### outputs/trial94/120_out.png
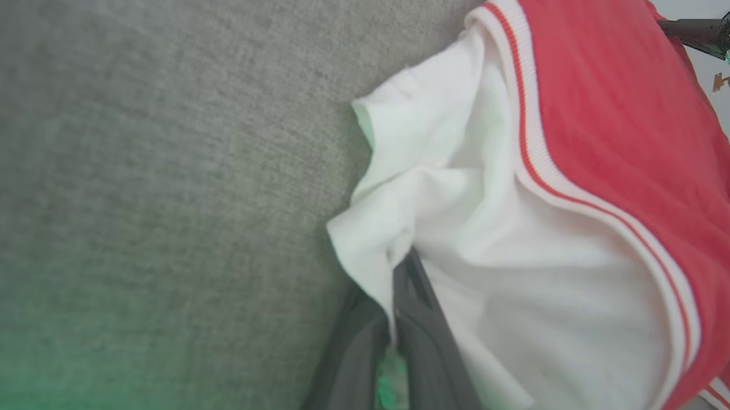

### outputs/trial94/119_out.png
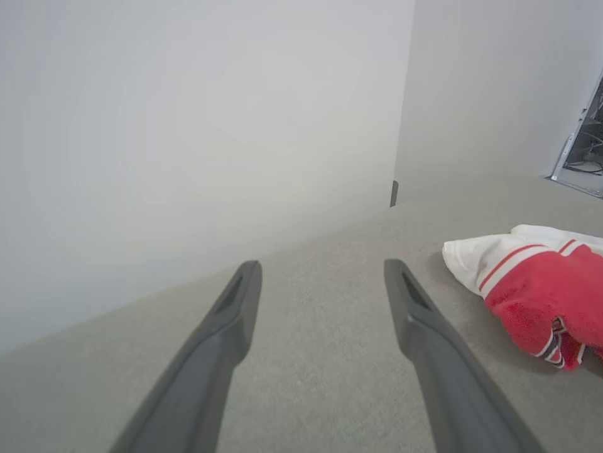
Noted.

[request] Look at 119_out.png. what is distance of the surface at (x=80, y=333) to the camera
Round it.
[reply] As far as I can tell, the surface at (x=80, y=333) is 33 cm from the camera.
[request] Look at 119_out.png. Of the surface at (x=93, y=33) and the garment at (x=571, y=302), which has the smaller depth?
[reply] Measured from the camera, the closer of the surface at (x=93, y=33) and the garment at (x=571, y=302) is the garment at (x=571, y=302).
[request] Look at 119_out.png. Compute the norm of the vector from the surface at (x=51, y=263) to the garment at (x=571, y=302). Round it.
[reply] The actual distance between the surface at (x=51, y=263) and the garment at (x=571, y=302) is close to 59 cm.
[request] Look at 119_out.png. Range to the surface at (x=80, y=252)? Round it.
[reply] The picture puts the surface at (x=80, y=252) at a depth of 45 cm.
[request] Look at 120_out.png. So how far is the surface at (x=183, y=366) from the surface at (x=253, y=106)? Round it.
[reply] Taking depth into account, the surface at (x=183, y=366) and the surface at (x=253, y=106) are 5 cm apart.
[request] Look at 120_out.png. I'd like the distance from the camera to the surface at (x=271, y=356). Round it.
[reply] The camera is separated from the surface at (x=271, y=356) by 7 cm.
